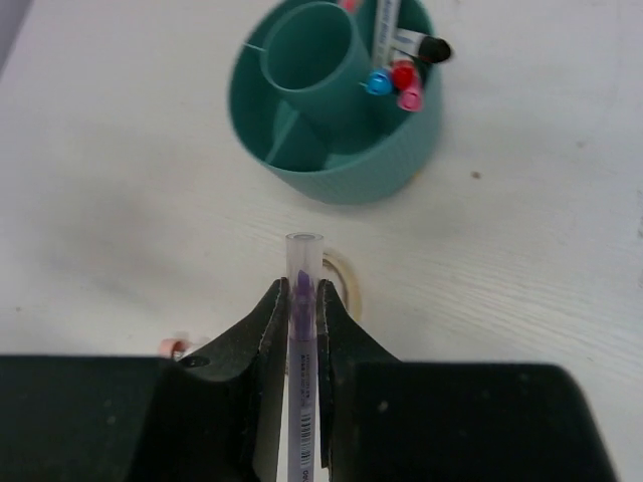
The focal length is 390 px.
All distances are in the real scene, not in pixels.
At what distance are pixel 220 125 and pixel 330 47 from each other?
7.09 inches

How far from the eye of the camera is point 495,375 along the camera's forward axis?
0.111 ft

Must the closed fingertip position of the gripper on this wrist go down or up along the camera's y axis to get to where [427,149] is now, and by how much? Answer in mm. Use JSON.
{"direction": "up", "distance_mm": 88}

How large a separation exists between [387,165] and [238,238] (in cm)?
17.6

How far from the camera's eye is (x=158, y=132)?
1.460ft

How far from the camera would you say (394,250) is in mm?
316

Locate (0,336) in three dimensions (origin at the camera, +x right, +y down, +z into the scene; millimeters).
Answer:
(-390, 109, 472)

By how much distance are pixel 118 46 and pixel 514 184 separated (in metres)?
0.510

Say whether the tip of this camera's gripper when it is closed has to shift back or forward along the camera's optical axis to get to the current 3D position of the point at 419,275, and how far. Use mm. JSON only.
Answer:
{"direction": "forward", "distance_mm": 156}

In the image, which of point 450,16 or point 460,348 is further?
point 450,16

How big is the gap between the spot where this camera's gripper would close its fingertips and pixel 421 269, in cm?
17.7

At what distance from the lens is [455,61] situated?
33.0cm

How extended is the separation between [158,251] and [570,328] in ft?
1.215

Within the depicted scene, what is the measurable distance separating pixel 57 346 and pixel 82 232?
131 millimetres

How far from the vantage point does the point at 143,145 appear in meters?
0.450

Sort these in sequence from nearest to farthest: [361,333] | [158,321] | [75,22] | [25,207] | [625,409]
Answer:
[361,333] < [625,409] < [158,321] < [25,207] < [75,22]

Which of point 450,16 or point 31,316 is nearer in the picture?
point 450,16

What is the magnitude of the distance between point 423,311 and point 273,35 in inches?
8.66

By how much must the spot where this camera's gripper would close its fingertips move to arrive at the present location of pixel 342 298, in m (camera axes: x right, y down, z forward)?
(0.023, 0.026, 0.174)

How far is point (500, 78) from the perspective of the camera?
31.4 centimetres

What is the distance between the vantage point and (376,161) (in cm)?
24.4

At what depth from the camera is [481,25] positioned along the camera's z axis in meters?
0.329

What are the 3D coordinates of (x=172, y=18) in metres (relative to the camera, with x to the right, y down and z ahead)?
(-0.184, -0.281, 0.478)

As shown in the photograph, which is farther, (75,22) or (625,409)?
(75,22)

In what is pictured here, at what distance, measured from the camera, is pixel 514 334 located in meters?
0.272

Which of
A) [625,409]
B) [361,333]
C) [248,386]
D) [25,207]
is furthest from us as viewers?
[25,207]

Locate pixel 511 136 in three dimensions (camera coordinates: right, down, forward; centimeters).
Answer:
(14.6, -8.6, 30.1)
